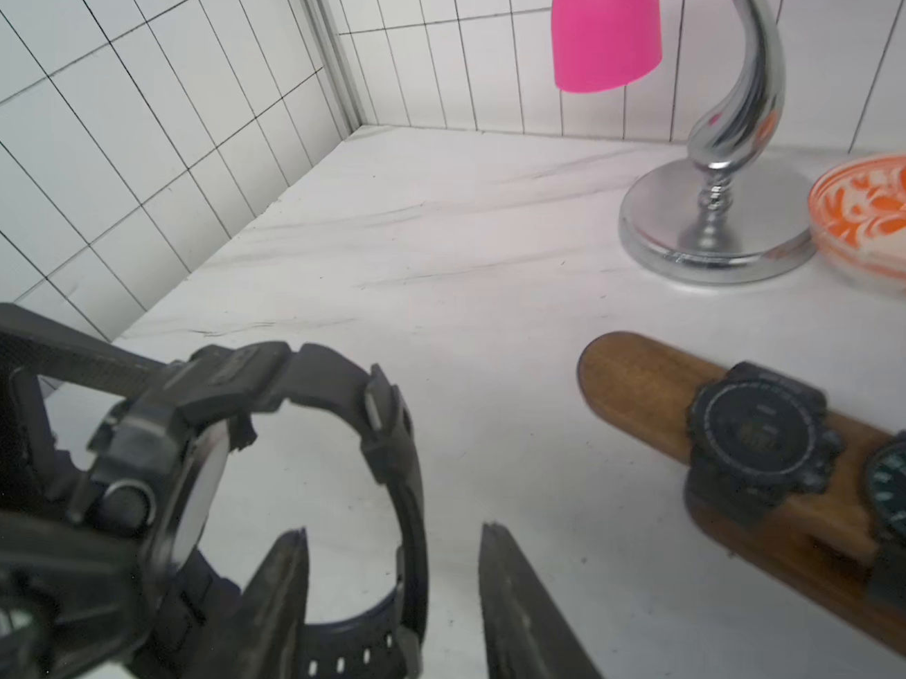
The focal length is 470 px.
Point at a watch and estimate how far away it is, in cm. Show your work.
Pixel: (766, 448)
Edge pixels: (727, 516), (789, 377)
Span in the image = sqrt((789 - 727)^2 + (516 - 377)^2) = 152 px
Actual span ≈ 6.5 cm
Depth = focal length * actual span / span in the image = 470 * 6.5 / 152 = 20.1 cm
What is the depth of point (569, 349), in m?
0.379
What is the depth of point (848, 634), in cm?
22.1
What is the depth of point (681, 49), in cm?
48.6
